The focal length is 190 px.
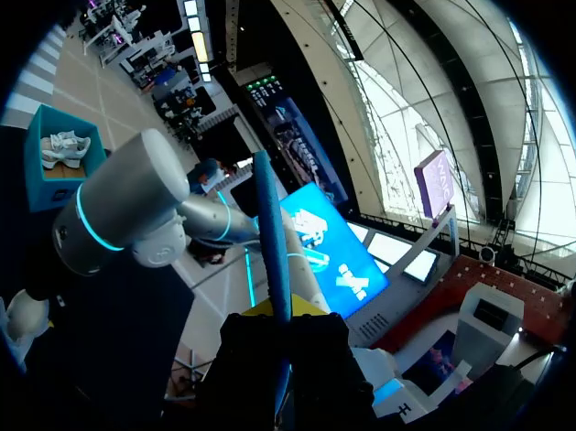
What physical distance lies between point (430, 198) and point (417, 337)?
157.7 cm

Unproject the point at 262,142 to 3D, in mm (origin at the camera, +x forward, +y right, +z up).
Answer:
(6450, -899, 2581)

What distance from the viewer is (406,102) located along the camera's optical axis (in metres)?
3.655

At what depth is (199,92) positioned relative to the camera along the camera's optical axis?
549.5 cm

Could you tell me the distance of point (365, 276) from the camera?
51.00 inches

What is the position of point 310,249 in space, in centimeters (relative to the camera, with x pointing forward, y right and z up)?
(141.5, 17.0, -25.1)

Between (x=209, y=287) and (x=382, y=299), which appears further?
(x=209, y=287)

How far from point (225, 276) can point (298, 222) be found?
277.3 cm

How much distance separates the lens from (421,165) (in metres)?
1.616

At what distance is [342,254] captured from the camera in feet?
4.507

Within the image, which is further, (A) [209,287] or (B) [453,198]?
(A) [209,287]

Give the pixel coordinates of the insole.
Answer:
[272,234]

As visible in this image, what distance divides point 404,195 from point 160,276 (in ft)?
19.075

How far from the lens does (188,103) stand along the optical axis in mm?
5324

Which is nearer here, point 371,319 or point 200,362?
point 200,362

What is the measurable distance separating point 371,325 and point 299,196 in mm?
2069

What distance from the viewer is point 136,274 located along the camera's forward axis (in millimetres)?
561

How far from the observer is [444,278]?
188.8cm
